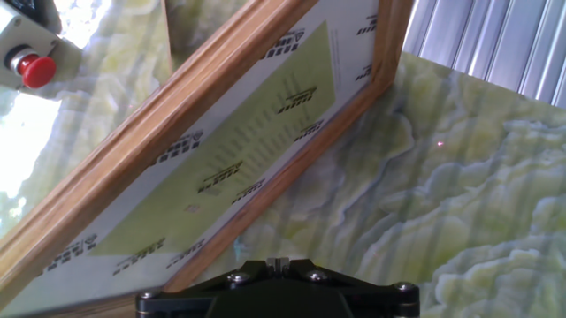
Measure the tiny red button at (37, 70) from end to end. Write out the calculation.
Actual size ≈ 2.9 cm
Edge pixels: (30, 55), (44, 84)
Size in pixels = √((44 - 30)² + (84 - 55)²) = 32 px
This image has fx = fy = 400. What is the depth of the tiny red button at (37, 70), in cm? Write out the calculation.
Depth = focal length · actual size / size in pixels = 400 · 2.9 / 32 = 36.2 cm
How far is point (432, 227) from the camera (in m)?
0.431
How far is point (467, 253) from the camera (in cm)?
43.2
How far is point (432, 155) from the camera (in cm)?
43.3
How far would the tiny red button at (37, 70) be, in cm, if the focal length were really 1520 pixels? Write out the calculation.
Depth = focal length · actual size / size in pixels = 1520 · 2.9 / 32 = 137.8 cm
